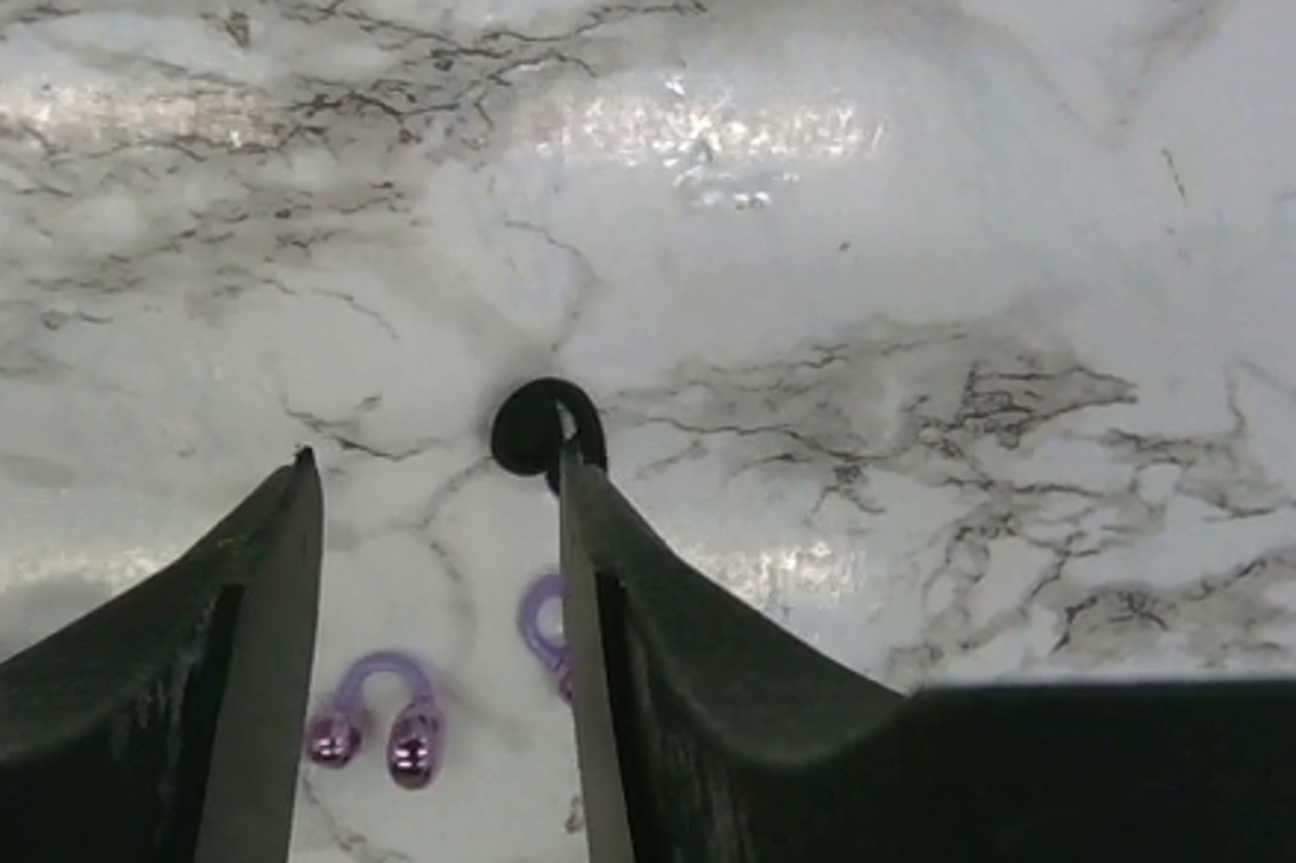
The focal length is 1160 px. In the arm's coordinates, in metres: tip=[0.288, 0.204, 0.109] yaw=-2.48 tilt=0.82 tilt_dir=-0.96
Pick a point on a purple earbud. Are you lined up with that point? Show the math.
Purple earbud: pixel (337, 734)
Where the gripper would land, going straight down: (435, 415)
Error right in the picture ≈ -0.022 m
Error up in the picture ≈ -0.067 m
Picture right, in the arm's axes = (cos(yaw), sin(yaw)) = (cos(-2.48), sin(-2.48)) = (-0.789, -0.614)
Picture up, in the arm's axes = (-sin(yaw), cos(yaw)) = (0.614, -0.789)
Move = error right · picture right + error up · picture up = -0.022 · (-0.789, -0.614) + (-0.067) · (0.614, -0.789) = (-0.024, 0.066) m
New position = tip + move = (0.288, 0.204) + (-0.024, 0.066) = (0.264, 0.270) m
Length of the move = √((-0.024)² + 0.066²) = 0.070 m
Lined up (within 0.02 m)? 0.070 ≥ 0.02, so no
